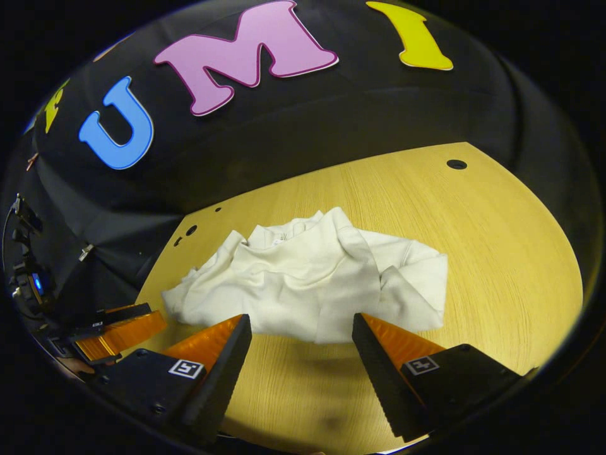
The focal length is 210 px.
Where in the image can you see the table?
[493, 265]

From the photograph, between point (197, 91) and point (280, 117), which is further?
point (280, 117)

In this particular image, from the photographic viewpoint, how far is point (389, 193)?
0.42 m

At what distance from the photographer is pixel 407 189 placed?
0.41 metres

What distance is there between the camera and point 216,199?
0.67 meters

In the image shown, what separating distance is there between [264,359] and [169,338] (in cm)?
26.8

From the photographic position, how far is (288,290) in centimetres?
31.6

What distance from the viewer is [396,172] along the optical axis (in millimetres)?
473

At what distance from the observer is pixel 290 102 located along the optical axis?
385 mm

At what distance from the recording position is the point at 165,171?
0.49 metres

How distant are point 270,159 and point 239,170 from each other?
0.339 ft

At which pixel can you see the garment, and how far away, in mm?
(316, 278), 316 mm

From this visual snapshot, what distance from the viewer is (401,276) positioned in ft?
0.77

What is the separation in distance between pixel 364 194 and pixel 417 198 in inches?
4.95

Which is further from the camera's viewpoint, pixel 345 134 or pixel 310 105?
pixel 345 134

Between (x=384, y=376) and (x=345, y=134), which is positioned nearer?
(x=384, y=376)

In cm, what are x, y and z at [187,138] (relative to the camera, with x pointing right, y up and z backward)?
(-29.3, 26.1, -40.7)

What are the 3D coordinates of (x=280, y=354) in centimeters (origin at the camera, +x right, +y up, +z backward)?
(-3.0, -19.6, -22.6)

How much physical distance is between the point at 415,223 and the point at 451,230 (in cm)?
7.2
